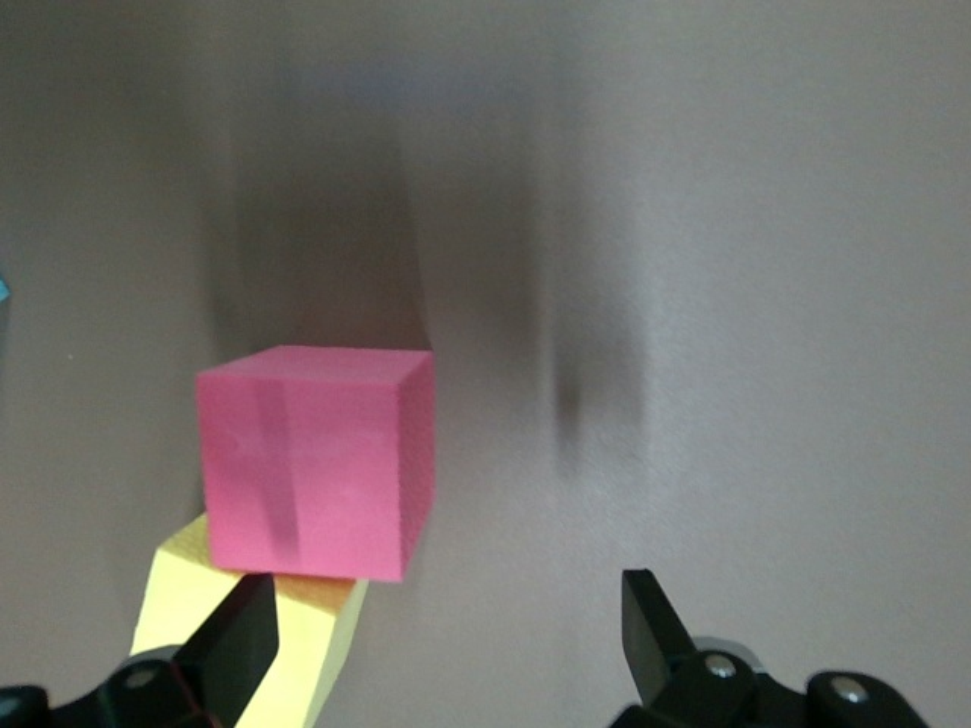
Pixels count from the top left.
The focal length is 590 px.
**Question:** lateral/vertical alignment correction for the pink foam cube at <313, 463>
1) right: 4 cm, then up: 3 cm 2) left: 4 cm, then down: 3 cm 3) left: 4 cm, then up: 3 cm 4) right: 4 cm, then down: 3 cm
**Answer:** 3) left: 4 cm, then up: 3 cm

**Question:** What distance is the pink foam cube at <313, 463> from the camera at?
1) 17 cm 2) 11 cm
**Answer:** 1) 17 cm

